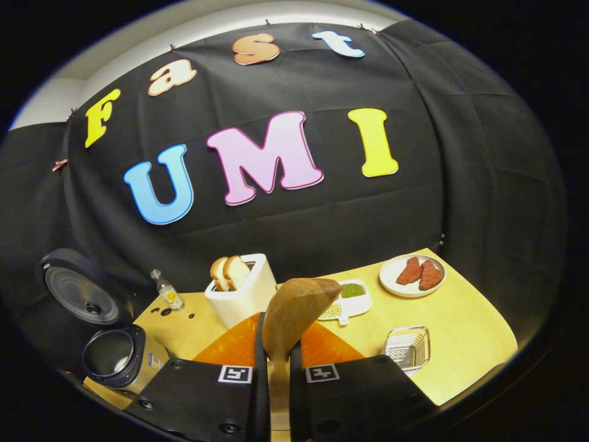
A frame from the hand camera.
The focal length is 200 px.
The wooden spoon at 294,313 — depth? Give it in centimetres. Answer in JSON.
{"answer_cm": 7.8}
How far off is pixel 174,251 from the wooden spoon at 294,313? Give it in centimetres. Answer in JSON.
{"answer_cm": 75.7}
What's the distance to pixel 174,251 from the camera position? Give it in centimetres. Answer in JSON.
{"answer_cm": 66.4}
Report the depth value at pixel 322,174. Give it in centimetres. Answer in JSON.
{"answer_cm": 65.8}
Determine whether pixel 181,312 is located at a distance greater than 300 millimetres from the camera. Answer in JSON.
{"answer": true}
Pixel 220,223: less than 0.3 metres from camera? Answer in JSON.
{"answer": false}
